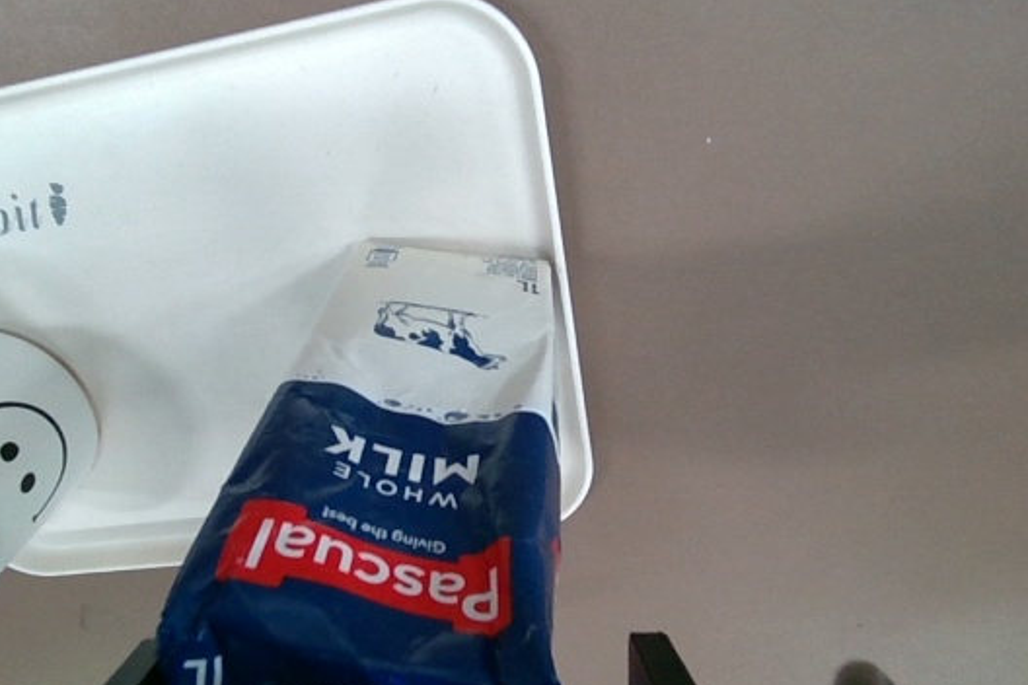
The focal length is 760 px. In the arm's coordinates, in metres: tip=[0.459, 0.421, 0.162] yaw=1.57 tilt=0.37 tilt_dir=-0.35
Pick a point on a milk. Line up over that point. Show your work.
Milk: pixel (396, 526)
Where the gripper would land: (477, 340)
Offset right in the image ≈ 0.000 m
Offset up in the image ≈ 0.033 m (measured parallel to the ground, though from here the point appears below the landing spot)
Image right, in the arm's axes = (cos(yaw), sin(yaw)) = (cos(1.57), sin(1.57)) = (0.001, 1.000)
Image up, in the arm's axes = (-sin(yaw), cos(yaw)) = (-1.000, 0.001)
Move = offset right × image right + offset up × image up = 0.000 × (0.001, 1.000) + 0.033 × (-1.000, 0.001) = (-0.033, 0.000) m
Target = tip + move = (0.459, 0.421) + (-0.033, 0.000) = (0.426, 0.421) m
Distance to move = √((-0.033)² + 0.000²) = 0.033 m
Already lined up (within 0.02 m)? 0.033 ≥ 0.02, so no
